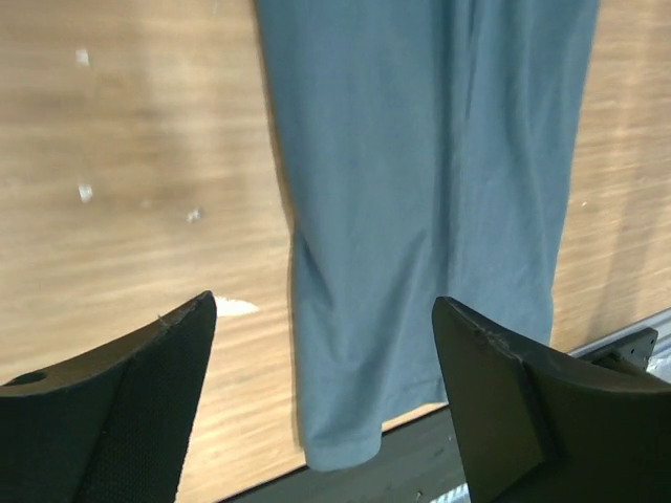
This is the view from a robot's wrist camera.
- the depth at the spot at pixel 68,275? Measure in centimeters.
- 18.2 centimeters from the camera.
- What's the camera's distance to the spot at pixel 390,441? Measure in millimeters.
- Close to 328 millimeters.
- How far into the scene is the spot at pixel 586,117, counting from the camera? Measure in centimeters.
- The spot at pixel 586,117 sits about 30.8 centimeters away.
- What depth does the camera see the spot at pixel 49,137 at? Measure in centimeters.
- About 16.3 centimeters.
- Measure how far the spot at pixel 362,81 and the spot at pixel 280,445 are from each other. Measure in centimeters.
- 23.5 centimeters
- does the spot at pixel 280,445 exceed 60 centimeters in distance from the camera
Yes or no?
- No.
